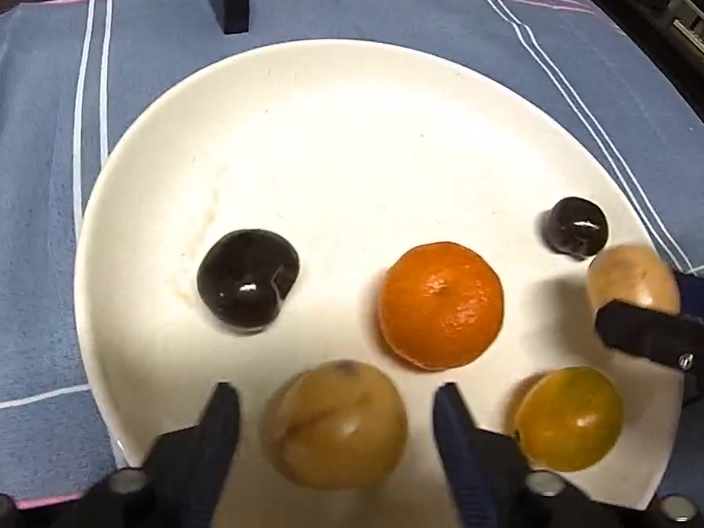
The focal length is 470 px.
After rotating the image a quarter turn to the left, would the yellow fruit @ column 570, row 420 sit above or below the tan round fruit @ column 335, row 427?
above
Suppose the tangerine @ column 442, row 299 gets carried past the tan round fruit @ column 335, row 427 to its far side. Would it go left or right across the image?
left
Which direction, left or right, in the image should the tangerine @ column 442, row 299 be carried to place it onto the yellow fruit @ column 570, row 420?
right
